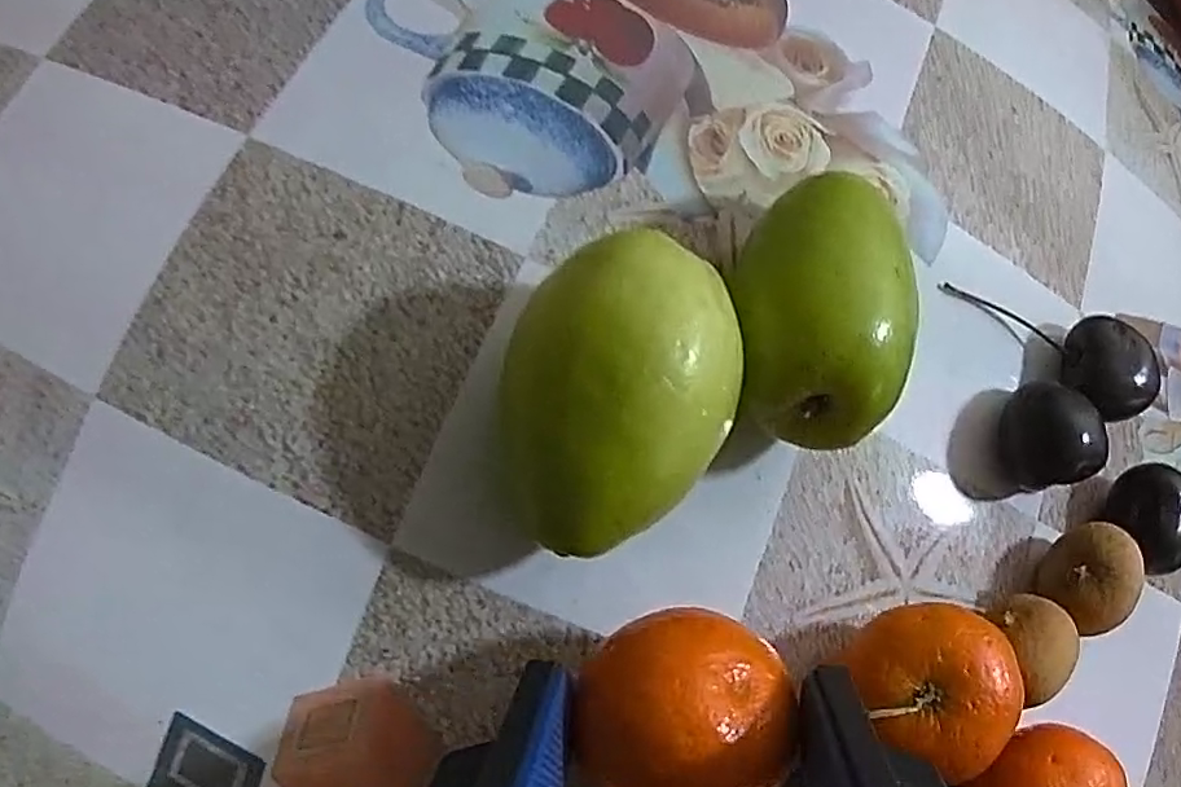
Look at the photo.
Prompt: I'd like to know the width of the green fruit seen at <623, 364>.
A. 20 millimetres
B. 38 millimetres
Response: B

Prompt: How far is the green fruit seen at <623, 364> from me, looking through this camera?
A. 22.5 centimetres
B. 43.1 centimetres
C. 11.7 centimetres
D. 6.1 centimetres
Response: C

